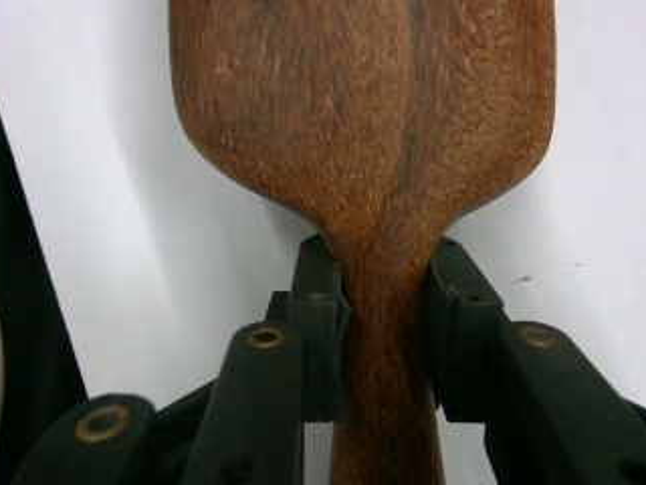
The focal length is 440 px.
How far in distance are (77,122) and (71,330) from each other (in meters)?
0.056

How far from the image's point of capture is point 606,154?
0.135 meters

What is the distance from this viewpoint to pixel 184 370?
4.43 inches

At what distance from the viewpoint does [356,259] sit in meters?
0.083

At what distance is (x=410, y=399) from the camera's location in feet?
0.258

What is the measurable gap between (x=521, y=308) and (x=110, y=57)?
13.7cm

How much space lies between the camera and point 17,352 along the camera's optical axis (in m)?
0.169

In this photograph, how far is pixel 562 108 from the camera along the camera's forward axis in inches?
5.38

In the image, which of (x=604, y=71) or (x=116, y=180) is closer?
(x=116, y=180)

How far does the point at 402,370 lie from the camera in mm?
80

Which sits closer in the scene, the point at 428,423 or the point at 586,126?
the point at 428,423

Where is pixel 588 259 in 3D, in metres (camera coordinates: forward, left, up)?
(0.128, -0.080, -0.005)

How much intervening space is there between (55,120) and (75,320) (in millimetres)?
54

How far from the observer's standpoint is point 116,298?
11.4 centimetres

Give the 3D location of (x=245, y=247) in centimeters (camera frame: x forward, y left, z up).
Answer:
(12.0, 2.1, -0.1)

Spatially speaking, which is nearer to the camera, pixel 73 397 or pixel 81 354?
pixel 81 354

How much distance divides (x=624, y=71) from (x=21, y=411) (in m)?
0.248

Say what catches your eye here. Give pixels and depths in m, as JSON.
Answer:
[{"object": "hairbrush", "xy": [388, 304], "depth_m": 0.083}]
